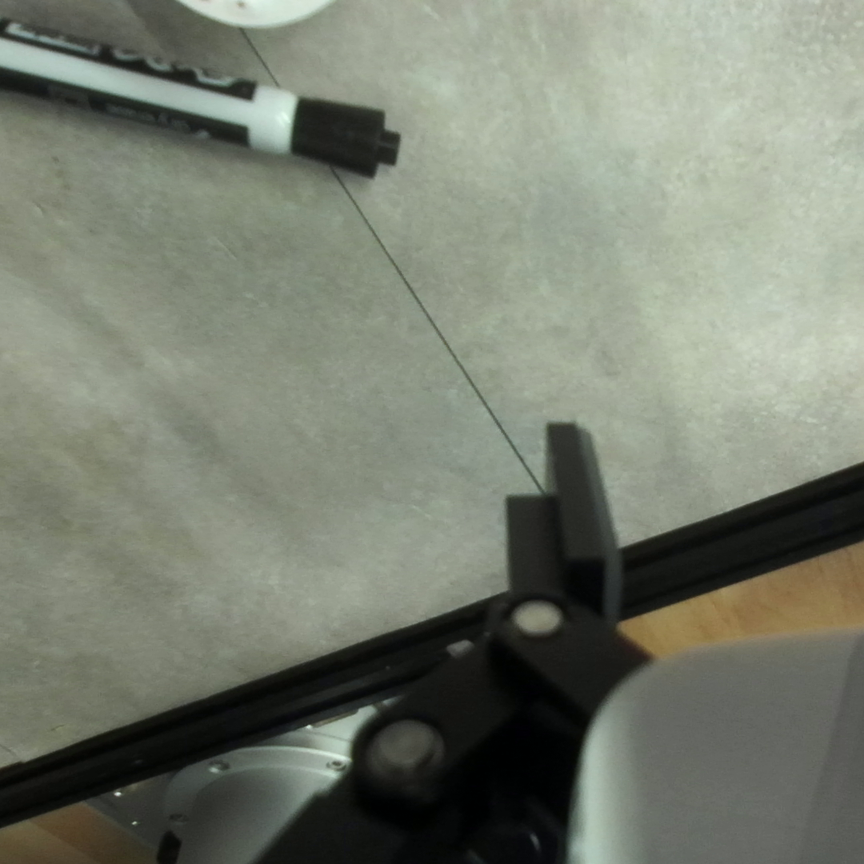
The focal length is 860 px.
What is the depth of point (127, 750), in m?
0.378
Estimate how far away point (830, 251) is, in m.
0.261
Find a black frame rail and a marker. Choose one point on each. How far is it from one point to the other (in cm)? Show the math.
Black frame rail: at (779, 529), depth ~ 30.7 cm
Marker: at (143, 90), depth ~ 20.8 cm
Gap in the image plane ~ 21.7 cm
Depth gap = 30.7 - 20.8 = 9.9 cm
Total distance = sqrt(gap in the image plane**2 + depth gap**2) = sqrt(21.7**2 + 9.9**2) = 23.9 cm
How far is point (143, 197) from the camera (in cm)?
23.8
